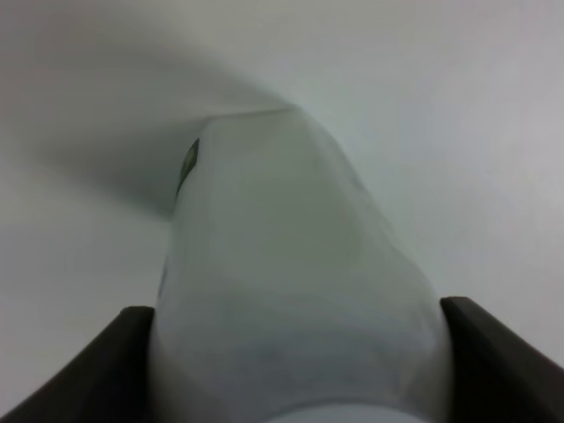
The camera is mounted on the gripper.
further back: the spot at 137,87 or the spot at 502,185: spot at 502,185
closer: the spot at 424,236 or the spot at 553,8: spot at 553,8
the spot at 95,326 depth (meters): 0.212
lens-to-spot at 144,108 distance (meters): 0.182
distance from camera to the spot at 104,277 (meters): 0.205
